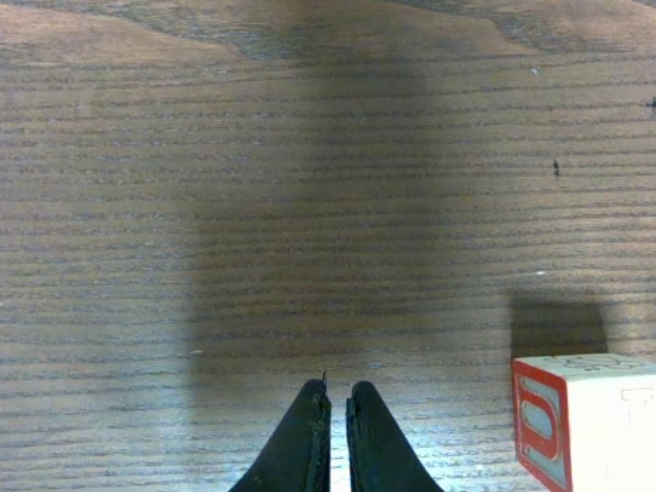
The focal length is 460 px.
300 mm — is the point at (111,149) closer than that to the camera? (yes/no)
Yes
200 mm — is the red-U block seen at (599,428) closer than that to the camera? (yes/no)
Yes
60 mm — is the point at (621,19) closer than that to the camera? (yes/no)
No
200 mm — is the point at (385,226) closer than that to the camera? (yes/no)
Yes
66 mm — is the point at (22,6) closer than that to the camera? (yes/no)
No
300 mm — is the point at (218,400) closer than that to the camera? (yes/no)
Yes
